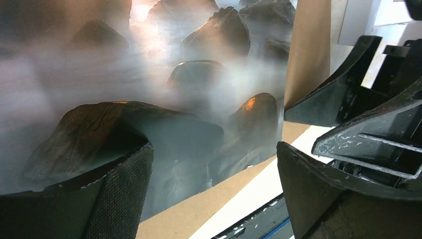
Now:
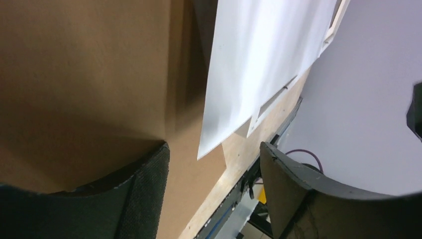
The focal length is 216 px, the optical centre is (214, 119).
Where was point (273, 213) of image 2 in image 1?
on the gripper
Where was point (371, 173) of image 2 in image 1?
out of view
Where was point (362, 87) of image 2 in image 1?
out of view
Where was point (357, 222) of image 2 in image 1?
on the gripper
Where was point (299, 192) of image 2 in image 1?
on the gripper
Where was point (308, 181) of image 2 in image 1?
on the gripper
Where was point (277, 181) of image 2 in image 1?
on the gripper
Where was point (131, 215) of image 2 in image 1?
on the gripper
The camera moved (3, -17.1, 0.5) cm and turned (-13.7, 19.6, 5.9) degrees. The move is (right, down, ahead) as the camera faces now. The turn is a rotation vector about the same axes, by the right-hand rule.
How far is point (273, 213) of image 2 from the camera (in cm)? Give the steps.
Same point in image 1: it moves with the camera, so can't triangulate
Depth ≈ 11.3 cm
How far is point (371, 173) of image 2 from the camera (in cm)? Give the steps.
Same point in image 1: out of view, so can't triangulate
Depth ≈ 71.3 cm
